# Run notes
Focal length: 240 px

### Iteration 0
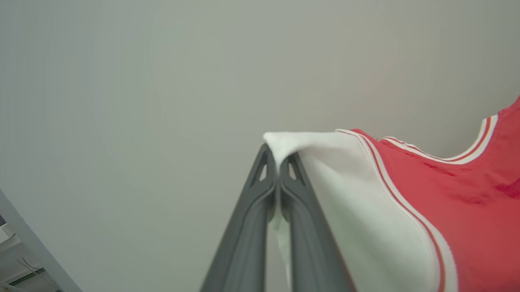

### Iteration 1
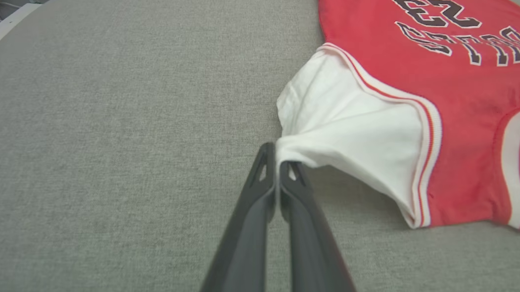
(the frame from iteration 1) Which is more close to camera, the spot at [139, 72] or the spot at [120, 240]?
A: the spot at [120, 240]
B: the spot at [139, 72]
A

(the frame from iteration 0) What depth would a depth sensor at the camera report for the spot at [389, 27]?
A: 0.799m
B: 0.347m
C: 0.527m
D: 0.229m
B

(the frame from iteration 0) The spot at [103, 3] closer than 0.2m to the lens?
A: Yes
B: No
B

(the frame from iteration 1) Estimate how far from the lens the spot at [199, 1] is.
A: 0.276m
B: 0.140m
A

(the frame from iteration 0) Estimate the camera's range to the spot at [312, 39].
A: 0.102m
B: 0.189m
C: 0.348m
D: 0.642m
C

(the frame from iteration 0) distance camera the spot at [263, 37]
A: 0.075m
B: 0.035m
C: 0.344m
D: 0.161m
C

